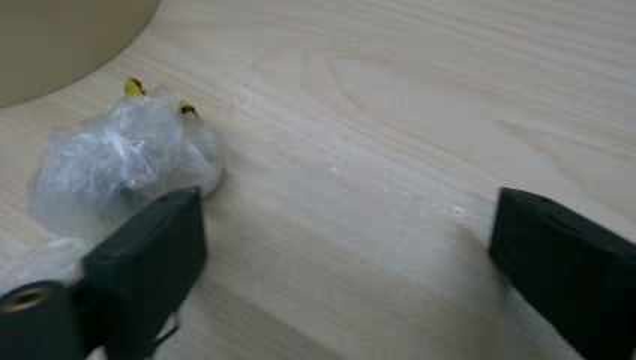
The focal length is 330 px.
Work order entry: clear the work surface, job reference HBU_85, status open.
Range to the surface at column 407, row 48?
The surface at column 407, row 48 sits about 5.6 inches away.
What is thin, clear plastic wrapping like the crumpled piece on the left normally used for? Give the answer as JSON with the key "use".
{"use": "wrapping or holding items to keep them clean and together"}
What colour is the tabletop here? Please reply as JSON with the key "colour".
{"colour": "light beige"}
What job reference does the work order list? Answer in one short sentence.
The job reference is HBU_85.
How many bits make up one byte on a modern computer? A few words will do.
Eight bits
What depth would a depth sensor at the camera report for the surface at column 353, row 131?
4.8 inches or so.
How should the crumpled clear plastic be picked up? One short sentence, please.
Grip it gently, since thin plastic can tear or slip.
At what distance from the camera does the spot located at column 120, row 159 appear?
Approximately 3.3 inches.
